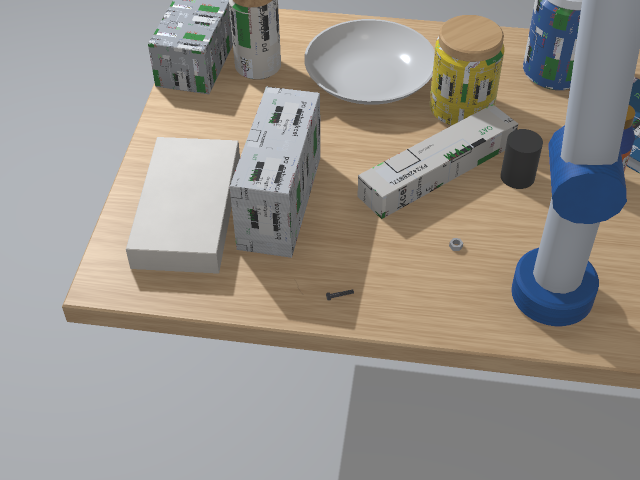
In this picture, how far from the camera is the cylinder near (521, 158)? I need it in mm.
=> 1053
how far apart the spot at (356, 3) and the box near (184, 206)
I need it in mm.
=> 1494
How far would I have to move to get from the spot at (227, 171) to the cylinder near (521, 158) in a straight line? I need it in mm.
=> 327
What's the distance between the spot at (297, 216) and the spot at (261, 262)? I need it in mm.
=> 63
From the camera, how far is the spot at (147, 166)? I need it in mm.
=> 1118
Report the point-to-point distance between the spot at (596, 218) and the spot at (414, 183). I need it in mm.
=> 255
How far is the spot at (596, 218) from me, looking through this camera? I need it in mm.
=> 844
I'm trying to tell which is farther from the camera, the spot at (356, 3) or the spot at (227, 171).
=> spot at (356, 3)
